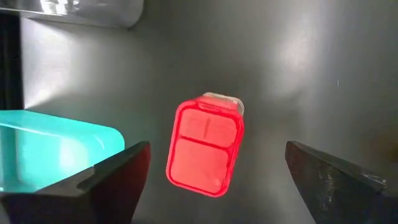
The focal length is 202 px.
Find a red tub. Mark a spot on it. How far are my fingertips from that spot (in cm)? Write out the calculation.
Where the fingertips would meet: at (219, 149), depth: about 11.0 cm
Red tub: at (205, 147), depth: about 13.7 cm
Forward = object depth - fingertip depth = 13.7 - 11.0 = 2.7 cm
Right of the fingertips: about -0.7 cm
Down from the fingertips: about 0.4 cm
Distance = sqrt(forward^2 + right^2 + down^2) = sqrt(2.7^2 + (-0.7)^2 + 0.4^2) = 2.8 cm
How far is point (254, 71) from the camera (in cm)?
20.2
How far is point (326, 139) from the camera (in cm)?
19.9
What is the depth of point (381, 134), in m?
0.188
